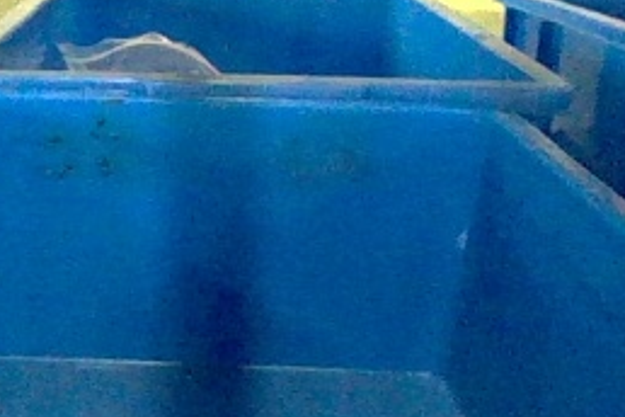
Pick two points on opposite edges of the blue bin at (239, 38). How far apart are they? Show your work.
True size: about 34.9 cm
Edge pixels: (1, 24), (519, 56)
Apparent size = sqrt((519 - 1)^2 + (56 - 24)^2) = 519 px
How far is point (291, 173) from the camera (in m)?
0.513
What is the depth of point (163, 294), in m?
0.539
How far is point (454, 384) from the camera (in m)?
0.532
